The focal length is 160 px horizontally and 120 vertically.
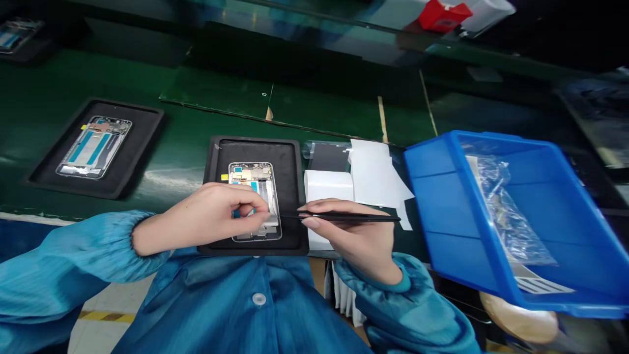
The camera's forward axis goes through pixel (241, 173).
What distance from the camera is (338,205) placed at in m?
0.170

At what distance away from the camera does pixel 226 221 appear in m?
0.149

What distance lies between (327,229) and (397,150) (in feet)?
1.276

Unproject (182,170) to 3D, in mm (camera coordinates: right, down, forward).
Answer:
(-119, -8, 312)

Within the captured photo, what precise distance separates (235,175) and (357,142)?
0.321 m

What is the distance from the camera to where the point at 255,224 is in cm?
16.2

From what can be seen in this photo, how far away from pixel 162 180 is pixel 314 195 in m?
0.300

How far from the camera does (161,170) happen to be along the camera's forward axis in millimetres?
306

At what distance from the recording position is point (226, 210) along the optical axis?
14.9 cm

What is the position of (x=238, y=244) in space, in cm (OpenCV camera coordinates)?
(-0.5, 13.7, 22.6)

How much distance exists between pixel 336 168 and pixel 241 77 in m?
0.384

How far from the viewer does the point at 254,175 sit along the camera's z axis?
26.2cm

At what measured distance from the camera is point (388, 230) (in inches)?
6.50

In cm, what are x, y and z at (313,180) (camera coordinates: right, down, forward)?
(14.8, 1.8, 32.0)

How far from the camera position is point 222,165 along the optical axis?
270 mm

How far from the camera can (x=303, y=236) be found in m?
0.233

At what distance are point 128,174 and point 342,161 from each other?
0.424 metres

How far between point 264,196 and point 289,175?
0.065 meters
